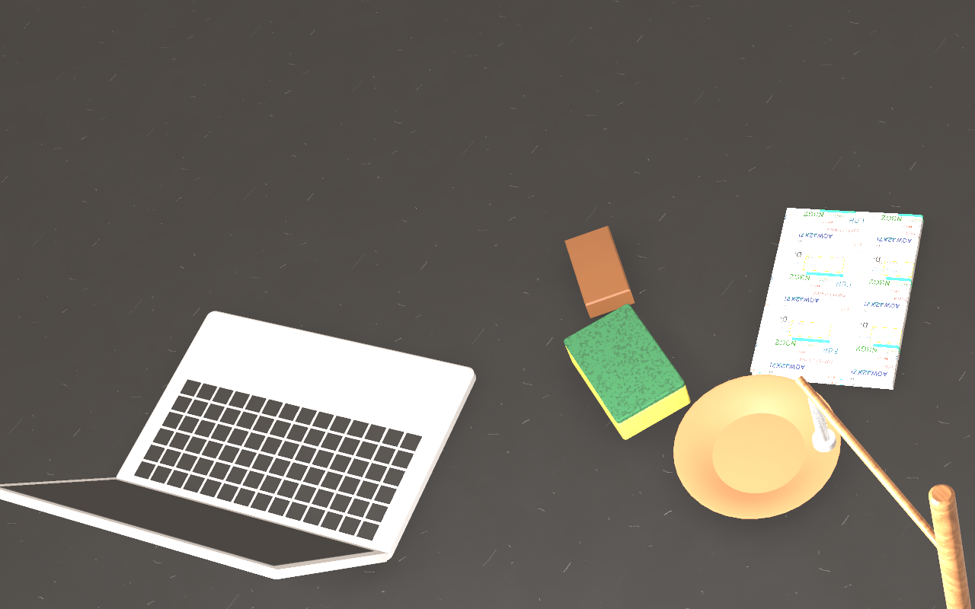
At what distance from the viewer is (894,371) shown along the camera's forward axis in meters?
1.647

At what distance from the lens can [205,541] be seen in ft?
5.137

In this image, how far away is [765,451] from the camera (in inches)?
64.58

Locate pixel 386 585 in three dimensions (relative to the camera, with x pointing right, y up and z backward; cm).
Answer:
(-8.9, -24.7, -166.9)

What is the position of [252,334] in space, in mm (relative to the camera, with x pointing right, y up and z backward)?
(-231, -30, -1861)

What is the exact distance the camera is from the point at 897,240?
172.4 centimetres

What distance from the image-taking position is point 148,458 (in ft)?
5.921

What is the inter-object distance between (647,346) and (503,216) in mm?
252

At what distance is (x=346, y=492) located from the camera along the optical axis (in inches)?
67.80

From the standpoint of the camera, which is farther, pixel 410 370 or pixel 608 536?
pixel 410 370

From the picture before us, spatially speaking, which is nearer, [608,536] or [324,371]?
[608,536]

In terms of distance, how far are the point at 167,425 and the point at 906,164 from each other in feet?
2.446

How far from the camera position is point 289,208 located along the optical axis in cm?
196.1

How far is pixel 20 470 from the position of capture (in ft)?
6.088

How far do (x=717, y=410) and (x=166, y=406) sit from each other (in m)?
0.541

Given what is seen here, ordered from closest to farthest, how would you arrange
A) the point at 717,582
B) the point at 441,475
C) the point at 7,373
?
the point at 717,582 → the point at 441,475 → the point at 7,373

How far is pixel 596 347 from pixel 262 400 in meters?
0.331
